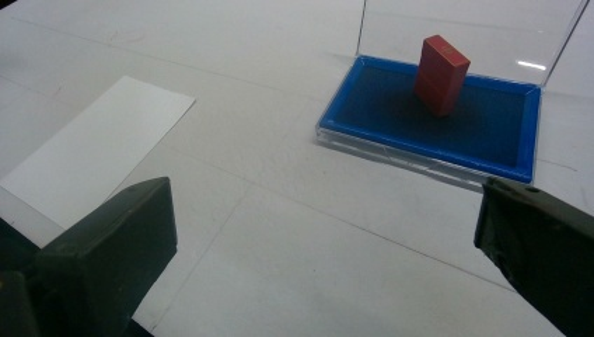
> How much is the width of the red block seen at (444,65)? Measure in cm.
3.1cm
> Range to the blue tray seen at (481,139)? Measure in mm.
194mm
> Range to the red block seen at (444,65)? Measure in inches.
7.2in
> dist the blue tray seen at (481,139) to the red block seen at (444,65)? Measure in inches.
2.1in
